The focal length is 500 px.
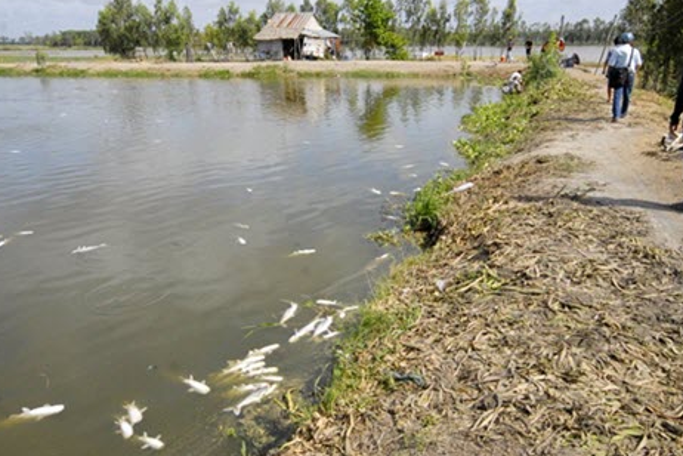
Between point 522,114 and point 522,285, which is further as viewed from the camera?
point 522,114

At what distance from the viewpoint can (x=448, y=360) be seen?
481 cm

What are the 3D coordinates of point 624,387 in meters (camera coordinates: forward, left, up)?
(4.01, -2.27, -1.27)

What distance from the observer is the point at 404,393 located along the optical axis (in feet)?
14.7

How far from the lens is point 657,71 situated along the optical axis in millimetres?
30919

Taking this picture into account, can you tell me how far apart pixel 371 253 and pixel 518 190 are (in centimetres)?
307

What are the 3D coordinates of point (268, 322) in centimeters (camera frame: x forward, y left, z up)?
(704, 100, -129)

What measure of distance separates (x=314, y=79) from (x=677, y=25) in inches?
1260

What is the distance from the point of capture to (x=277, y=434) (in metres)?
5.03

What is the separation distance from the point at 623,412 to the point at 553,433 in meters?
0.59

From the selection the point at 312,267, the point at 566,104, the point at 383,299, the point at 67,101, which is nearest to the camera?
the point at 383,299

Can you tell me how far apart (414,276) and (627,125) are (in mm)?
10487

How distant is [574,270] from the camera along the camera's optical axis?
234 inches

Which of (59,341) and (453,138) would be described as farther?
(453,138)

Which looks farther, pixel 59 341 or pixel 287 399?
pixel 59 341

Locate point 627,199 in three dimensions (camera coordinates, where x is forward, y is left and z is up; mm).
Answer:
(7965, -4639, 470)

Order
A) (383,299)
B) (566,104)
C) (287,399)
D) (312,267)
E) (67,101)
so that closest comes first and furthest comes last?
(287,399), (383,299), (312,267), (566,104), (67,101)

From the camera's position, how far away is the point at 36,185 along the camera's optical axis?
1365 centimetres

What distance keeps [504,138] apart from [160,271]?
12.1 metres

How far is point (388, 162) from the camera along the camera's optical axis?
52.9 feet

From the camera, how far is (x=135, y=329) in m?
7.00

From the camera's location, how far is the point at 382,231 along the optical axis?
10.1 meters

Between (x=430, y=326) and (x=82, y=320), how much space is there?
194 inches
